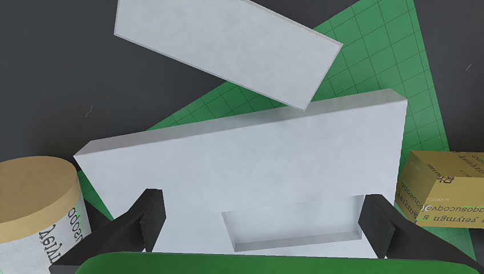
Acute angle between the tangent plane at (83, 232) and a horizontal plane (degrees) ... 82°
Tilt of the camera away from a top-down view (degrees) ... 29°
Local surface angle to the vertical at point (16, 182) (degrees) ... 0°
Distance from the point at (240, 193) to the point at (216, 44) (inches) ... 4.0 inches
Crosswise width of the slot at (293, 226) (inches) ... 1.8 inches
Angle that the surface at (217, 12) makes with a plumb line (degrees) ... 90°
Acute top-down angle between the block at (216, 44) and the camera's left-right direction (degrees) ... 22°
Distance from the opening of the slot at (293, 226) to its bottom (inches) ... 0.3 inches
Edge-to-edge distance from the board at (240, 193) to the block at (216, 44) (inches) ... 0.5 inches
